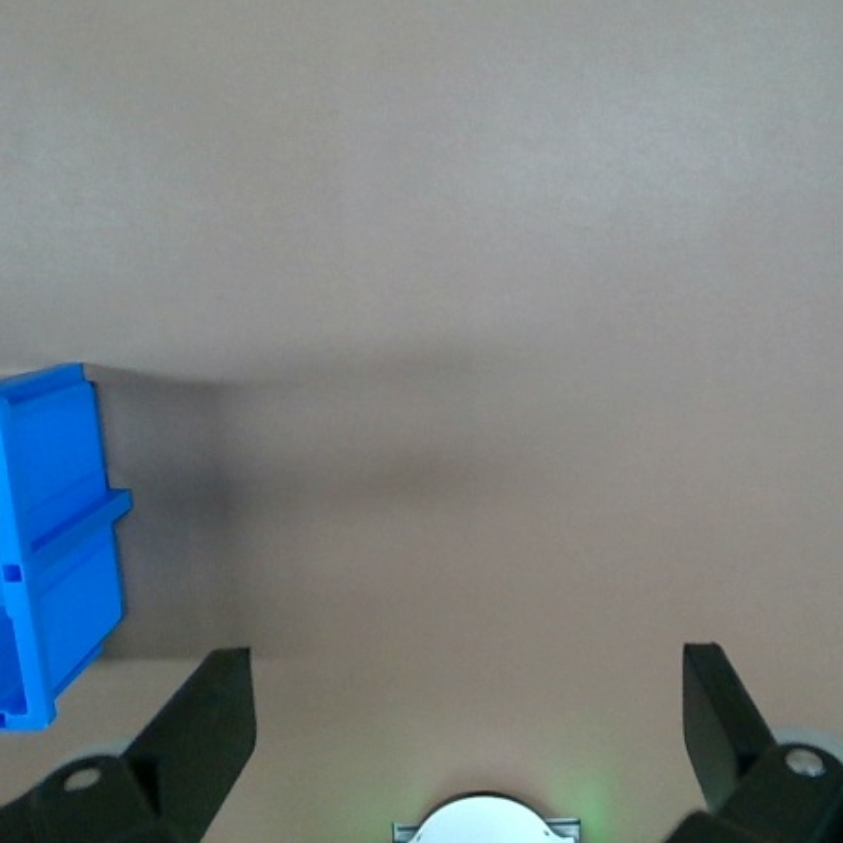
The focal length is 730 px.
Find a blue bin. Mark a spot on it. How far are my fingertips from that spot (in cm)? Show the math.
Where the fingertips would meet: at (469, 659), depth ≈ 16.4 cm
Blue bin: at (16, 598), depth ≈ 50.4 cm
Ahead = object depth - fingertip depth = 50.4 - 16.4 = 34.0 cm
Right of the fingertips ≈ -33.9 cm
Down from the fingertips ≈ 8.4 cm
Distance = √(ahead² + right² + down²) = √(34.0² + (-33.9)² + 8.4²) = 48.7 cm
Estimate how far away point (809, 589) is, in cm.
67.1
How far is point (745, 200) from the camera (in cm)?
59.9
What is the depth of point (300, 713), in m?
0.696
